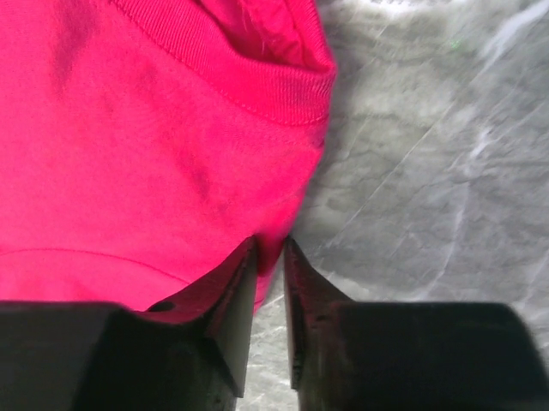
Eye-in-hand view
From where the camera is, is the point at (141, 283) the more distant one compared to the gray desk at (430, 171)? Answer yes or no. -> yes
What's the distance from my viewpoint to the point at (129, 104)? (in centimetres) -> Roughly 12.7cm.
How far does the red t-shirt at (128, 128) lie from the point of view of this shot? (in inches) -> Its depth is about 5.2in.
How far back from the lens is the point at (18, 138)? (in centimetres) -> Around 14.8cm.
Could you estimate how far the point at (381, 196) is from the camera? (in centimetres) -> Depth: 12.7cm.
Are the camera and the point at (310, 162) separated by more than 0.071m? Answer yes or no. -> yes
